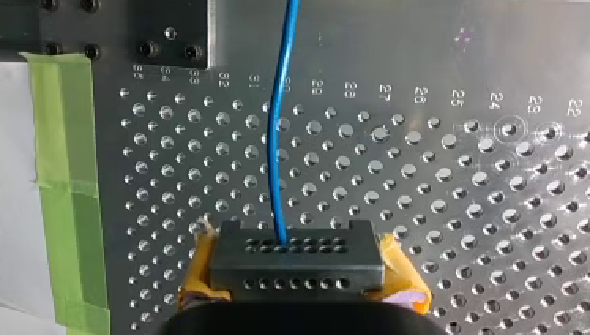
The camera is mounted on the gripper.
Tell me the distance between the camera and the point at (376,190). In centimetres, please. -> about 29.5 cm
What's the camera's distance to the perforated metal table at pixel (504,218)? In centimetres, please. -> about 28.1 cm
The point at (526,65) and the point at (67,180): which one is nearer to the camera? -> the point at (526,65)
